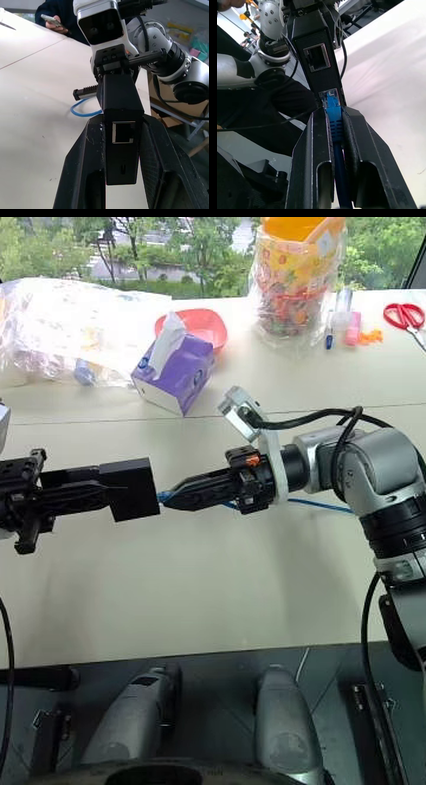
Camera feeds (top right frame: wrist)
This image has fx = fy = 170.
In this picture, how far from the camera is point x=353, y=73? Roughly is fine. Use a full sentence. The camera is separated from point x=353, y=73 by 0.40 m.
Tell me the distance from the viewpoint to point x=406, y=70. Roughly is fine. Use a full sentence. The scene depth at point x=406, y=70 is 0.30 m.
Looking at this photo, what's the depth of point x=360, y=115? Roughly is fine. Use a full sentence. Along the camera's viewing axis, point x=360, y=115 is 0.08 m out.
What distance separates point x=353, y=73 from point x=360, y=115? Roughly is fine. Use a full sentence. A string stretched from point x=353, y=73 to point x=360, y=115 would measure 0.33 m.
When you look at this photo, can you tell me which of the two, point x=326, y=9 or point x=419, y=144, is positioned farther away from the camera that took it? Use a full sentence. Comparing how far point x=326, y=9 and point x=419, y=144 are from the camera, the farther is point x=419, y=144.
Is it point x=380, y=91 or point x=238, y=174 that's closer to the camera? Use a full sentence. Of point x=238, y=174 and point x=380, y=91, the one nearer the lens is point x=238, y=174.
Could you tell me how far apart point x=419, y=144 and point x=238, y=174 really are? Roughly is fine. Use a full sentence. Point x=419, y=144 and point x=238, y=174 are 0.26 m apart.
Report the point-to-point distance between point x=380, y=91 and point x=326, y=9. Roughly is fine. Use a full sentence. The Euclidean distance from point x=380, y=91 to point x=326, y=9 measures 0.20 m.
